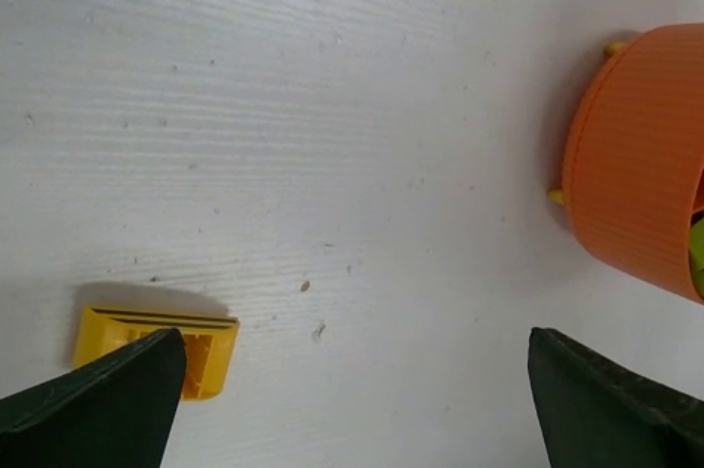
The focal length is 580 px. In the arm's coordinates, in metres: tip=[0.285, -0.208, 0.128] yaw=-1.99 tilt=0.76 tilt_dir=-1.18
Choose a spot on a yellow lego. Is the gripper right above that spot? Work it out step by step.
Yellow lego: pixel (206, 362)
Spot straight below the gripper: (206, 233)
Gap right in the picture ≈ -0.012 m
Gap up in the picture ≈ -0.048 m
Picture right, in the arm's axes = (cos(yaw), sin(yaw)) = (cos(-1.99), sin(-1.99)) = (-0.407, -0.913)
Picture up, in the arm's axes = (-sin(yaw), cos(yaw)) = (0.913, -0.407)
Move = gap right × picture right + gap up × picture up = -0.012 × (-0.407, -0.913) + (-0.048) × (0.913, -0.407) = (-0.039, 0.030) m
New position = tip + move = (0.285, -0.208) + (-0.039, 0.030) = (0.246, -0.178) m
Distance to move = √((-0.039)² + 0.030²) = 0.049 m
Lined up (within 0.02 m)? 0.049 ≥ 0.02, so no
